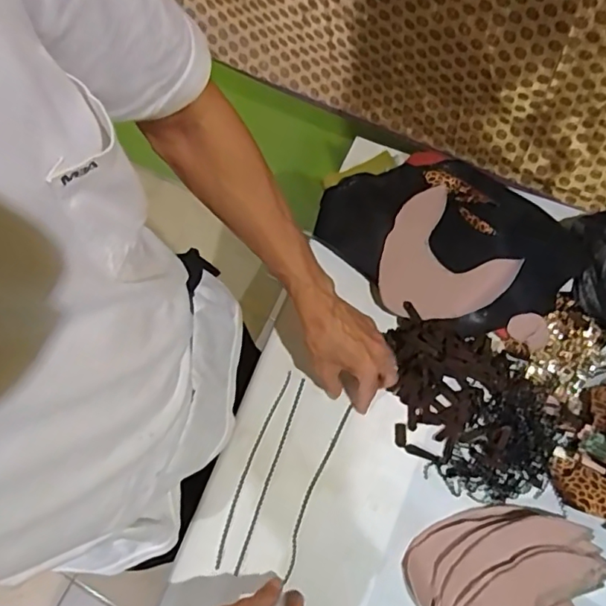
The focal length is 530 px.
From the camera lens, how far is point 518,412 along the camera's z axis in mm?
623

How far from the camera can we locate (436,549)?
1.951ft

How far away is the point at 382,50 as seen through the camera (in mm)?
745

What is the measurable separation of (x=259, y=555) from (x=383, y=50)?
0.68m

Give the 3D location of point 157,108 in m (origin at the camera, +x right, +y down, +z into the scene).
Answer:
(-0.099, -0.132, 0.357)

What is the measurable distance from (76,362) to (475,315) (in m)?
0.52

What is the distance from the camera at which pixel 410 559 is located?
596 millimetres

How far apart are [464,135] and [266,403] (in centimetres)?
50.4

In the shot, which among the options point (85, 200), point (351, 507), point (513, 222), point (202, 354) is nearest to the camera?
point (85, 200)

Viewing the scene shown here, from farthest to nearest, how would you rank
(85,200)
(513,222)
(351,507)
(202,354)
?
1. (513,222)
2. (351,507)
3. (202,354)
4. (85,200)

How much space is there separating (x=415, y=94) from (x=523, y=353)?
41.5 cm

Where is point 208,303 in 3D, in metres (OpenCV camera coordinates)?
(-0.098, 0.000, 0.546)

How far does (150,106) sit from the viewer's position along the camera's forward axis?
350 millimetres

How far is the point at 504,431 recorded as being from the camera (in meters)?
0.62

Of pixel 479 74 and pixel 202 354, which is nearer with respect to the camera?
pixel 202 354

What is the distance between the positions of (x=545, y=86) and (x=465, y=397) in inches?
15.90

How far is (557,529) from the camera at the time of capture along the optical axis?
58.1cm

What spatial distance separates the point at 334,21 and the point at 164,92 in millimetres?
485

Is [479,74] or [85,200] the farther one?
[479,74]

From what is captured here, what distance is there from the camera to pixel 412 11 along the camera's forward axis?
2.169 feet

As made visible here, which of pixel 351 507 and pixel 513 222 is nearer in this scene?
pixel 351 507

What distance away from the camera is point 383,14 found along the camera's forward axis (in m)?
0.69

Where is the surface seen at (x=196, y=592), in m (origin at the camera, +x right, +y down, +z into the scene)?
(-0.118, 0.322, 0.586)
